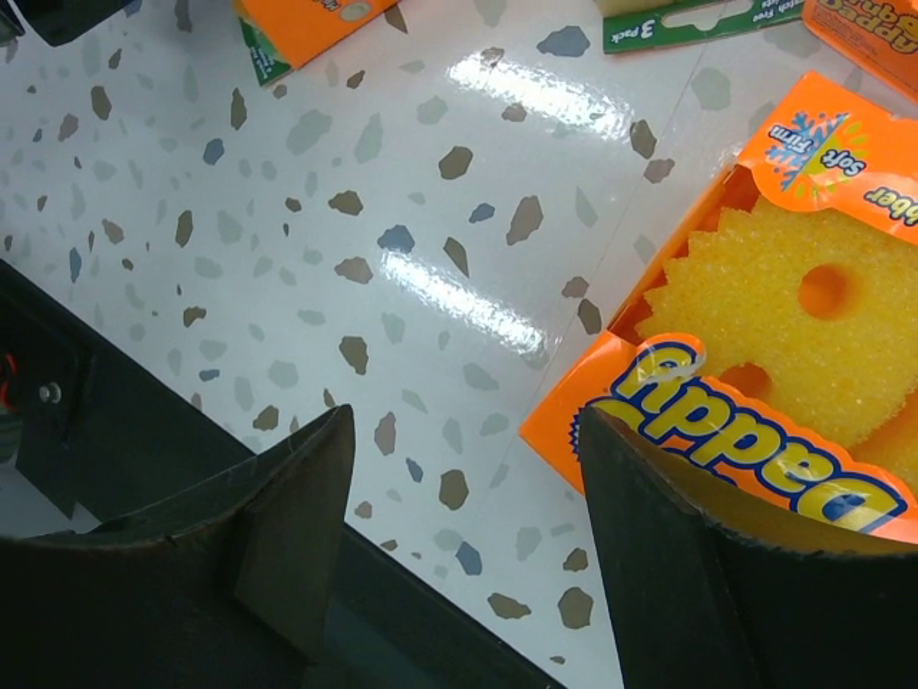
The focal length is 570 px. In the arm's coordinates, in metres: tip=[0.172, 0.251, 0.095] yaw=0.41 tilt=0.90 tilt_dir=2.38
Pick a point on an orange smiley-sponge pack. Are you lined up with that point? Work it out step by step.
Orange smiley-sponge pack: pixel (756, 355)
Where the gripper would land if lowered straight down: (560, 385)
Offset right in the picture ~ 0.069 m
Offset up in the picture ~ 0.017 m
Picture right, in the arm's axes = (cos(yaw), sin(yaw)) = (cos(0.41), sin(0.41)) = (0.917, 0.399)
Picture up, in the arm's axes = (-sin(yaw), cos(yaw)) = (-0.399, 0.917)
Move = offset right * picture right + offset up * picture up = 0.069 * (0.917, 0.399) + 0.017 * (-0.399, 0.917) = (0.056, 0.043) m
Target = tip + move = (0.172, 0.251) + (0.056, 0.043) = (0.228, 0.294) m
Distance to move = sqrt(0.056**2 + 0.043**2) = 0.071 m
Lined up (within 0.02 m)? 0.071 >= 0.02, so no
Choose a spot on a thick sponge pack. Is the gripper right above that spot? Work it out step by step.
Thick sponge pack: pixel (798, 300)
Where the gripper would land if lowered straight down: (560, 385)
Offset right in the picture ~ 0.079 m
Offset up in the picture ~ 0.032 m
Picture right, in the arm's axes = (cos(yaw), sin(yaw)) = (cos(0.41), sin(0.41)) = (0.917, 0.399)
Picture up, in the arm's axes = (-sin(yaw), cos(yaw)) = (-0.399, 0.917)
Move = offset right * picture right + offset up * picture up = 0.079 * (0.917, 0.399) + 0.032 * (-0.399, 0.917) = (0.060, 0.061) m
Target = tip + move = (0.172, 0.251) + (0.060, 0.061) = (0.232, 0.312) m
Distance to move = sqrt(0.060**2 + 0.061**2) = 0.086 m
Lined up (within 0.02 m)? 0.086 >= 0.02, so no
